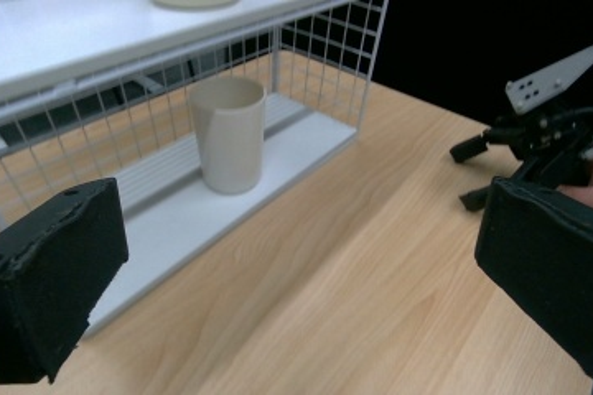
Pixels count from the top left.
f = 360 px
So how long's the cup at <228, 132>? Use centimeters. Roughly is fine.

12 cm

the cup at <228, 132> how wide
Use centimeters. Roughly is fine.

6 cm

